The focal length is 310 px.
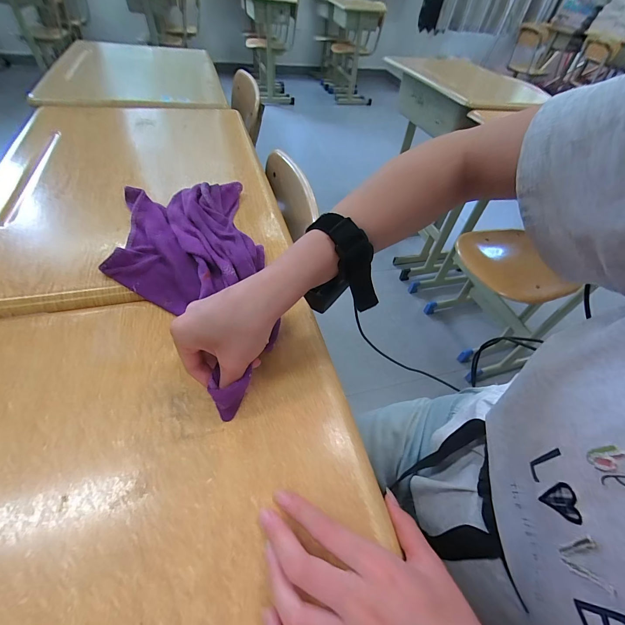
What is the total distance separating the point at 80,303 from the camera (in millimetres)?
330

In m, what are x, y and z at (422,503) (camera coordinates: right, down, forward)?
(0.129, 0.224, 0.360)

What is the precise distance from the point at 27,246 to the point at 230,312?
31.3cm

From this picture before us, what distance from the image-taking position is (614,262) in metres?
0.19

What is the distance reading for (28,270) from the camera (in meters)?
0.34

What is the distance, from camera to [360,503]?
9.00 inches

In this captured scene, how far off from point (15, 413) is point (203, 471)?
16.5cm

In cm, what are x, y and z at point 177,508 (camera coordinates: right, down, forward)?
(-9.6, 13.9, 21.8)

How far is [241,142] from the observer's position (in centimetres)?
60.4

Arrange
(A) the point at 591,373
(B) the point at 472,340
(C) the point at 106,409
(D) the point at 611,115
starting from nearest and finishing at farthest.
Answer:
1. (D) the point at 611,115
2. (A) the point at 591,373
3. (C) the point at 106,409
4. (B) the point at 472,340

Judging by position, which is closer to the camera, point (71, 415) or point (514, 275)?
point (71, 415)

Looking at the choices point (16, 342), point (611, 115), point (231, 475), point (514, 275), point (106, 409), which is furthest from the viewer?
point (514, 275)

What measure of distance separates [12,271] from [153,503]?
0.30 m

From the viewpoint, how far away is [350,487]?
9.25 inches

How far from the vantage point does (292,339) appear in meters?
0.33

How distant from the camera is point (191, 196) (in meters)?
0.41

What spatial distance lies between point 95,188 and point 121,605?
0.50 meters

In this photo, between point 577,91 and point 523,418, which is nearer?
point 577,91

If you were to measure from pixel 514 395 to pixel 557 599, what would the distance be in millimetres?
131

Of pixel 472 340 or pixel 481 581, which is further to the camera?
pixel 472 340

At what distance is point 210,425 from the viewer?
0.846ft

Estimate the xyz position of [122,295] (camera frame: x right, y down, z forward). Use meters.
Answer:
(-0.211, -0.019, 0.341)

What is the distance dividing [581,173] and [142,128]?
2.437 ft
